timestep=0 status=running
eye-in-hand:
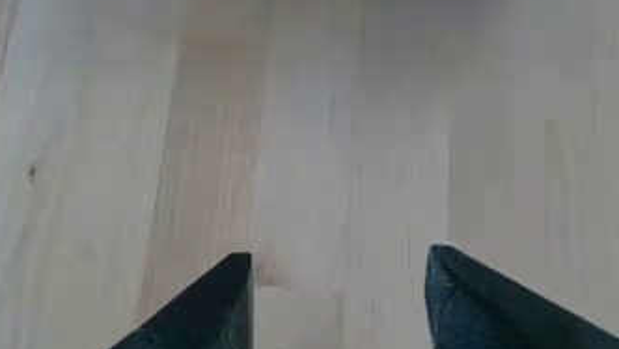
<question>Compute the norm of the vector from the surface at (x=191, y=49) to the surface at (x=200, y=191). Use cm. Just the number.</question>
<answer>7.9</answer>
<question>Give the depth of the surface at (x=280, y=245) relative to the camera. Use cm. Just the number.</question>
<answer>28.3</answer>
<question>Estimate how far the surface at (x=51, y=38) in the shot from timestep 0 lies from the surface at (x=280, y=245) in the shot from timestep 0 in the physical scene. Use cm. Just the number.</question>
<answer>16.8</answer>
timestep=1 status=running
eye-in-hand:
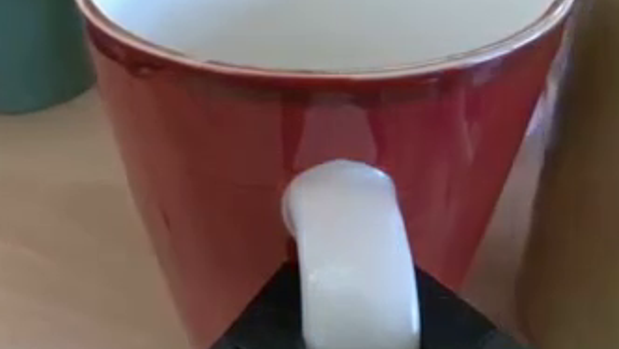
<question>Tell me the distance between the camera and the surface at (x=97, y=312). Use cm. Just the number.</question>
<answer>19.4</answer>
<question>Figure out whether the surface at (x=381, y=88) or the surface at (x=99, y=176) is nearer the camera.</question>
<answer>surface at (x=381, y=88)</answer>
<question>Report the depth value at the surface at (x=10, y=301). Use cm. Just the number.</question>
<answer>19.6</answer>
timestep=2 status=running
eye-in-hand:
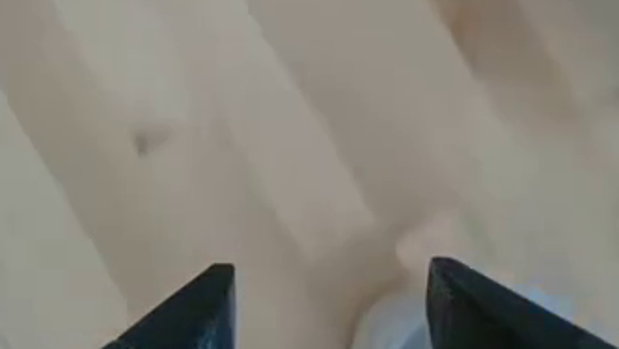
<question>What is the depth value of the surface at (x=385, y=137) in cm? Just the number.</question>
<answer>34.3</answer>
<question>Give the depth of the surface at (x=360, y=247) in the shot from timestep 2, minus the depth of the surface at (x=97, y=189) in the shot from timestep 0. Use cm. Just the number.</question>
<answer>4.7</answer>
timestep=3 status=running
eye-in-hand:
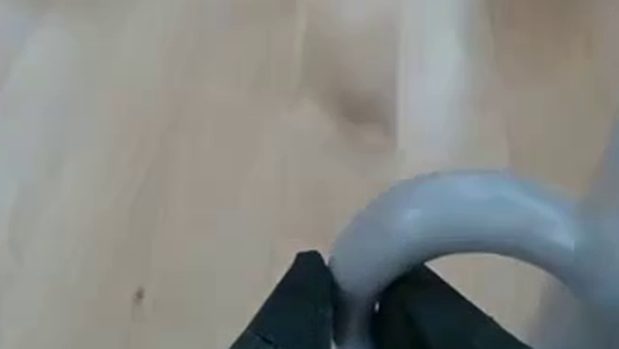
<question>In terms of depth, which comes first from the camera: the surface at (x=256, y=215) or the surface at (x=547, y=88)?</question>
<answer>surface at (x=256, y=215)</answer>
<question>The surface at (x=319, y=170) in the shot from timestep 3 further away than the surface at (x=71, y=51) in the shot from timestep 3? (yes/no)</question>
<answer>No.</answer>
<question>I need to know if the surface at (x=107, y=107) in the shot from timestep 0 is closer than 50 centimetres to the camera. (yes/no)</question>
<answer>Yes.</answer>
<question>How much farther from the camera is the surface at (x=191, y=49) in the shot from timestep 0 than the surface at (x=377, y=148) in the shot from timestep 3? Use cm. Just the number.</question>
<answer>5.7</answer>
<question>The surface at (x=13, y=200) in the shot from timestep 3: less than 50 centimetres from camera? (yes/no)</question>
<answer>Yes.</answer>
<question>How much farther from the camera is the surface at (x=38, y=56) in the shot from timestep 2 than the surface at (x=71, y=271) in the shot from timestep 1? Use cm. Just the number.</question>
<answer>11.7</answer>
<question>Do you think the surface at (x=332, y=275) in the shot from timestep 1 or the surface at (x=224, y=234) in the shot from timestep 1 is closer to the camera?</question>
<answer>surface at (x=332, y=275) in the shot from timestep 1</answer>
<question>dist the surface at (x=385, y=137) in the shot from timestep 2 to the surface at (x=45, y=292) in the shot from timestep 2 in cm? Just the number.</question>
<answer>20.4</answer>
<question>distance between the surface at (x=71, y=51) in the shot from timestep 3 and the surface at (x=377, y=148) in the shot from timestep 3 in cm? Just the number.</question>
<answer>16.0</answer>
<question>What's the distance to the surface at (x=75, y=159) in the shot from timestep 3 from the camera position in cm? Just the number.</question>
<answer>25.2</answer>
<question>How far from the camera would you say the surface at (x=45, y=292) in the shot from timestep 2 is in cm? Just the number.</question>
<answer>31.6</answer>
